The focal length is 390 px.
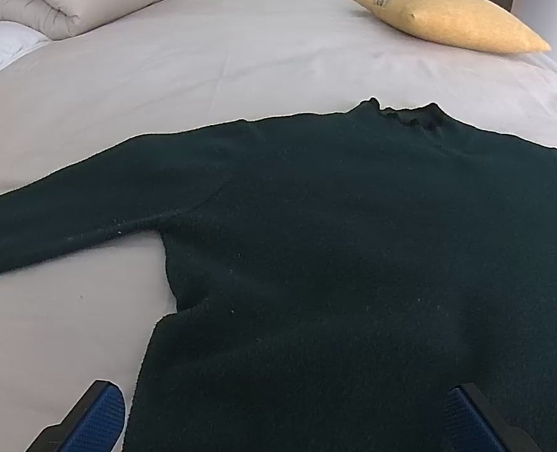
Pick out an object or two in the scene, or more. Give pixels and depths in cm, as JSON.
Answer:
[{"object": "dark green long-sleeved sweater", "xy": [389, 271], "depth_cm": 31.4}, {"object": "yellow pillow", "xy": [446, 16], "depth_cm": 80.3}, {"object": "white bed", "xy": [233, 51], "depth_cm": 78.8}]

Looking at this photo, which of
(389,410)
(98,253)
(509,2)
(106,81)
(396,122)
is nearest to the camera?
(389,410)

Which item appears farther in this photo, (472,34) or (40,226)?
(472,34)

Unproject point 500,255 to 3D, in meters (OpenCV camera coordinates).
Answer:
(0.211, 0.022, 0.328)

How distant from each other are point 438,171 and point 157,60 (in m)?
0.635

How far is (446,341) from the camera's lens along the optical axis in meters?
0.264

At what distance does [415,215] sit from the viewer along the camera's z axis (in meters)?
0.367

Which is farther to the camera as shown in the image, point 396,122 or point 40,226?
point 396,122

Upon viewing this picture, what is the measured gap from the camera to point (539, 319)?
0.274m

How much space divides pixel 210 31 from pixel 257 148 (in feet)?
2.160

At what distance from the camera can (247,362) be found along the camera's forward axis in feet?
0.836

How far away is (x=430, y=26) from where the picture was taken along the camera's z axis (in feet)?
2.660

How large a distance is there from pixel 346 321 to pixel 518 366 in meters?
0.143

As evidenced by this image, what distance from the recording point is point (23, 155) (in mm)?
507

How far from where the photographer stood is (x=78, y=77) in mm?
731

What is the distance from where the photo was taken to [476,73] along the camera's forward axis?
2.480 ft

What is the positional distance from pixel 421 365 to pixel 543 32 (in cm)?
263.9

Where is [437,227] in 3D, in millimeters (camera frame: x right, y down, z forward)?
(153, -1, 355)
